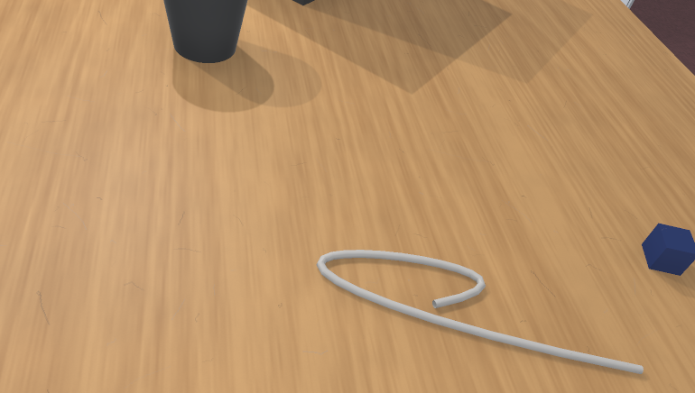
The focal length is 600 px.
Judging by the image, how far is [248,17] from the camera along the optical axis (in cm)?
63.9

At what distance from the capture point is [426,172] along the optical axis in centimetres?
51.0

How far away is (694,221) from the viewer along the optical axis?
1.731 feet

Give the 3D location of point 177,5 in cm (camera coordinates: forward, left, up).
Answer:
(52.0, 14.8, 16.6)

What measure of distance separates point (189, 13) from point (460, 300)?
33.5 centimetres

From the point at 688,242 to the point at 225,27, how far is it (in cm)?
43.1

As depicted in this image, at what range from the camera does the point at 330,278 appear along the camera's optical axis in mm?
408

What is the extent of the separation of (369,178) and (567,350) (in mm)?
200

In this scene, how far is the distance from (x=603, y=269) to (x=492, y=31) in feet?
1.19

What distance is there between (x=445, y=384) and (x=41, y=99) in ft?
1.27

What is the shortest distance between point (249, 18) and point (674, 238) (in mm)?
460

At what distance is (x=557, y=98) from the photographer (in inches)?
24.97

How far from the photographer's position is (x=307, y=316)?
0.39 metres

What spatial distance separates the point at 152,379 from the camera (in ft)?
1.12

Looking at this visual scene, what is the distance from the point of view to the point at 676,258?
0.46m

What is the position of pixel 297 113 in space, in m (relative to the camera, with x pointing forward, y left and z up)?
(0.537, 0.045, 0.075)

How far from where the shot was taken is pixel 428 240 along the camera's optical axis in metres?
0.46

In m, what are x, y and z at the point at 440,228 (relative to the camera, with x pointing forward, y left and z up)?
(0.466, -0.073, -0.025)
